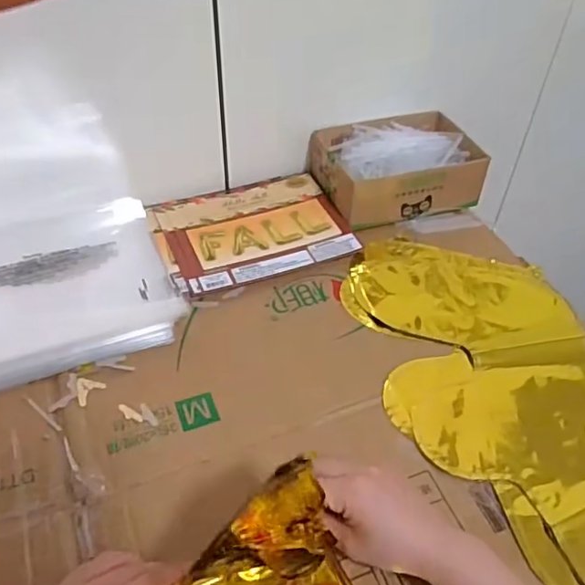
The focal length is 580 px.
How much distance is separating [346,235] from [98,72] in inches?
12.80

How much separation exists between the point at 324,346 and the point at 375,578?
0.218 meters

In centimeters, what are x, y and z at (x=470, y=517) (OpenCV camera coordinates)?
(14.0, 17.8, 46.1)

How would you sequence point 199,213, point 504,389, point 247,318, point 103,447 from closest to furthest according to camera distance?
point 103,447 < point 504,389 < point 247,318 < point 199,213

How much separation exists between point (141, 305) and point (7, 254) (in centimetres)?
19.3

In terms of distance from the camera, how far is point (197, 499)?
0.461 m

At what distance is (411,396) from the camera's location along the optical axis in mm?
530

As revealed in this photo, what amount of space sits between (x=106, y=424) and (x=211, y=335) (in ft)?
0.432

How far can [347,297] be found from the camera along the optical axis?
62.4 centimetres

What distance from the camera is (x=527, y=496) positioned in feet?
1.550

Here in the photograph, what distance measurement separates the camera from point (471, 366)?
0.561 m

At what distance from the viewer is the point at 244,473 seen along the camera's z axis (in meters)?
0.479

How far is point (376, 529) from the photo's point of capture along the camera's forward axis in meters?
0.402

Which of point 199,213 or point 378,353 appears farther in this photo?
point 199,213

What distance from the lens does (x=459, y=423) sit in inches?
20.17

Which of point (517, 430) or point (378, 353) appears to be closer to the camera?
point (517, 430)

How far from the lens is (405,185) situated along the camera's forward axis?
2.224ft

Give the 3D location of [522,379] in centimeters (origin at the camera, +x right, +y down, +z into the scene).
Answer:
(21.5, 8.1, 54.6)

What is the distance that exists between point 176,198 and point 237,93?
147 millimetres

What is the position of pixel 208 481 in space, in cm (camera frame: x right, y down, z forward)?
(-6.8, 15.3, 47.3)

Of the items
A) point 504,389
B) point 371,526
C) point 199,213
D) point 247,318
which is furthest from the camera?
point 199,213

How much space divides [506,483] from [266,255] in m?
0.336
